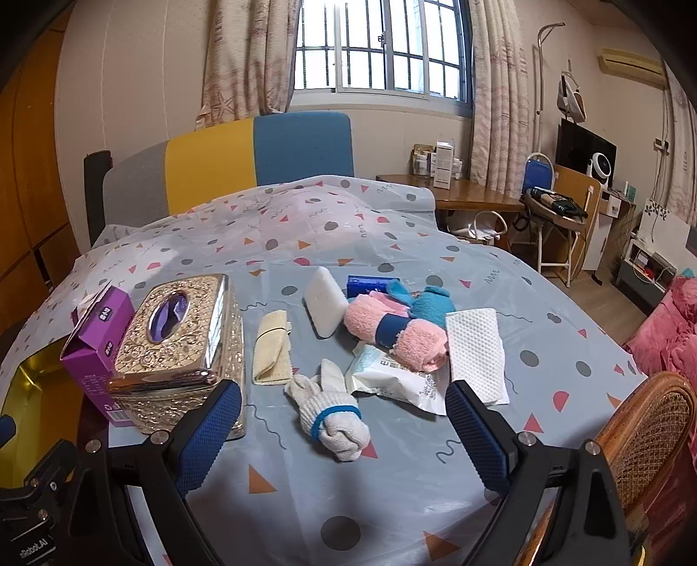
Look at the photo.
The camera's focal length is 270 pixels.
**Question:** The teal cloth at (429, 302) and the white textured wipe at (477, 348): which one is nearer to the camera?
**Answer:** The white textured wipe.

**Question:** Who's closer to the camera, the white sponge at (325, 300) or the folded yellow cloth at (272, 348)?
**Answer:** The folded yellow cloth.

**Question:** From the camera's point of view, is the small blue pack at (373, 285) or the wet-wipe packet at (392, 379) farther away?
**Answer:** The small blue pack.

**Question:** How far does the spot at pixel (137, 321) lie from the point of view of this shot?
**Answer:** 8.8 inches.

**Question:** The spot at pixel (333, 396) — depth?
**Answer:** 9.1 inches.

**Question:** What distance is the spot at pixel (193, 297) from the camera at?
**Answer:** 10.2 inches.

**Question:** Measure how far the wet-wipe packet at (392, 379) and the white sponge at (325, 300) are from each other.
**Answer:** 6.0 inches.

**Question:** Next, the distance between the white textured wipe at (477, 348) and the folded yellow cloth at (272, 348).
**Answer:** 9.0 inches.

